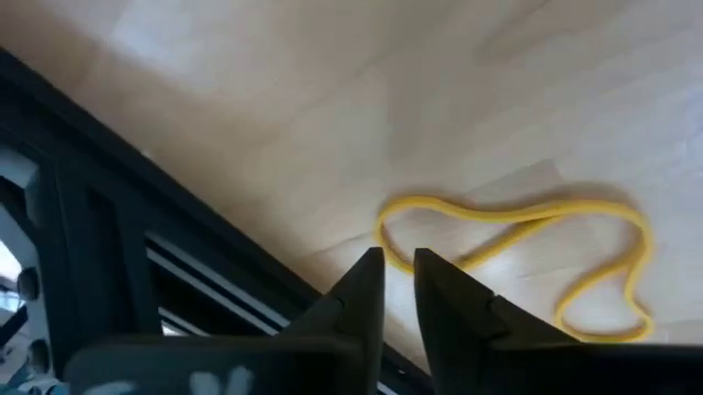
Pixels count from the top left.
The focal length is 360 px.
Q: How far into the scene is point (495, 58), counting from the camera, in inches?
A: The depth is 3.1 inches.
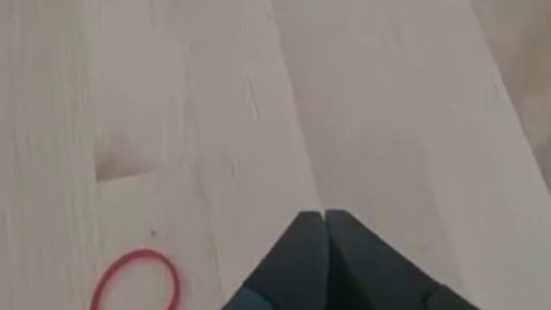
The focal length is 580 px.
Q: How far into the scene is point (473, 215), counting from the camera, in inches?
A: The depth is 9.5 inches.
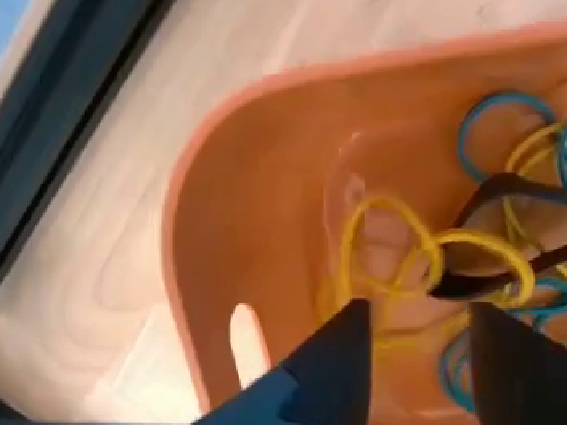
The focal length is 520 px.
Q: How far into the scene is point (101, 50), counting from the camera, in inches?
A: The depth is 6.6 inches.
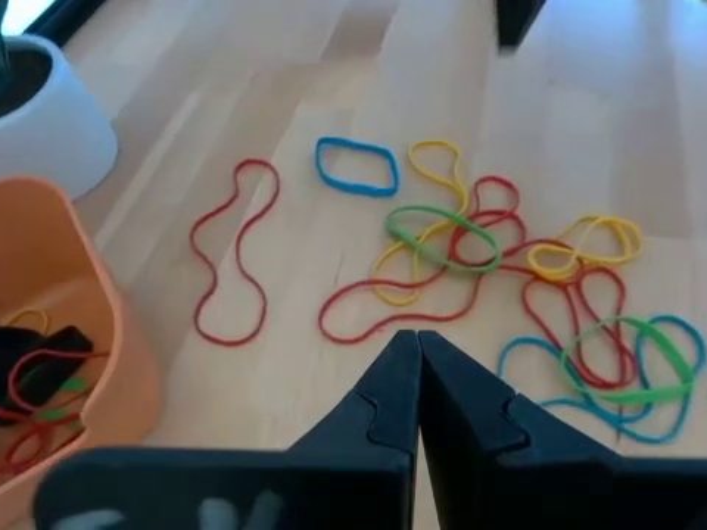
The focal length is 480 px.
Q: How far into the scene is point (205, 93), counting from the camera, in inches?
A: The depth is 15.4 inches.
